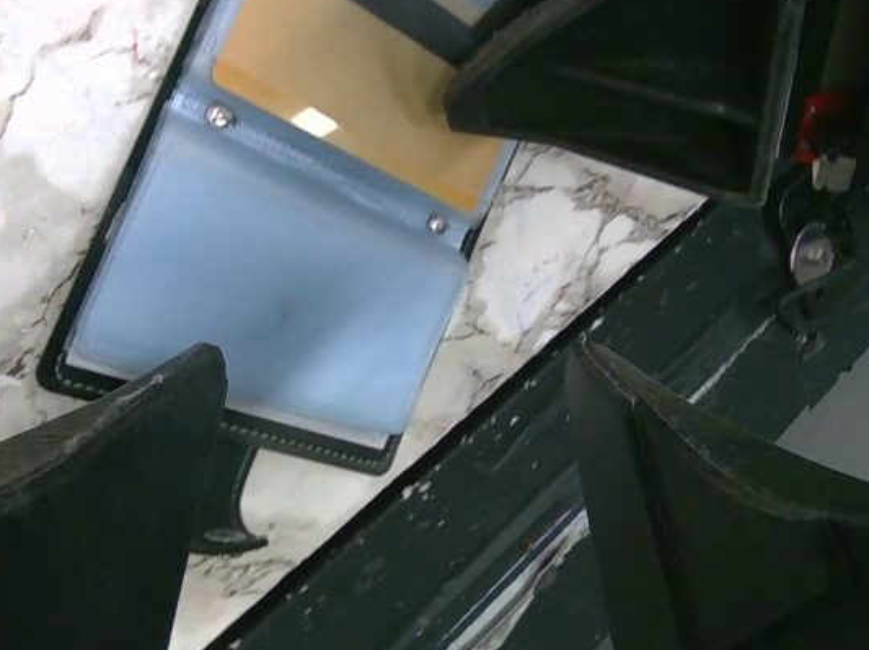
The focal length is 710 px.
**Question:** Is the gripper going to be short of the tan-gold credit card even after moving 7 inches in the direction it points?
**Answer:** no

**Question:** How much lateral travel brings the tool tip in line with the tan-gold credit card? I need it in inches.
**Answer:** 0.6 inches left

